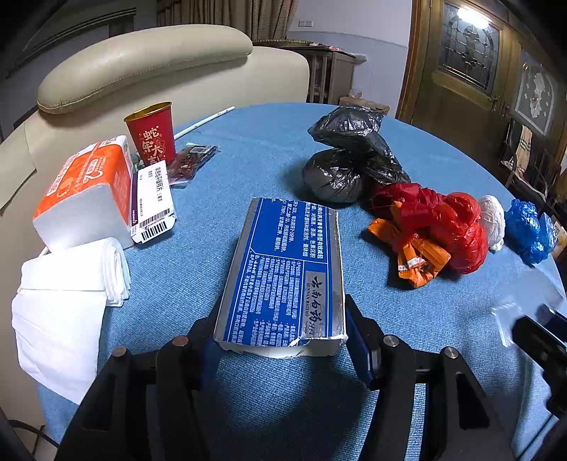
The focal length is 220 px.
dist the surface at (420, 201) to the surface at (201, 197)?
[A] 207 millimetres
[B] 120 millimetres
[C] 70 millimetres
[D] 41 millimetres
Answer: A
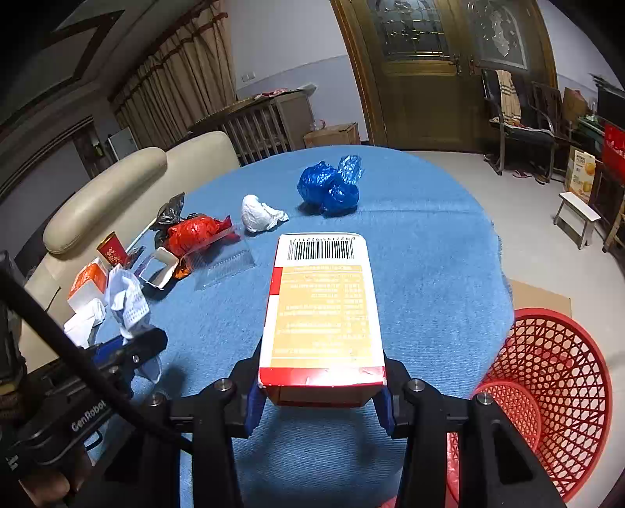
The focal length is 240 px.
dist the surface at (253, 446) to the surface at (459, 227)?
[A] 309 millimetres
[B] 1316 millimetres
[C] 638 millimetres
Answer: A
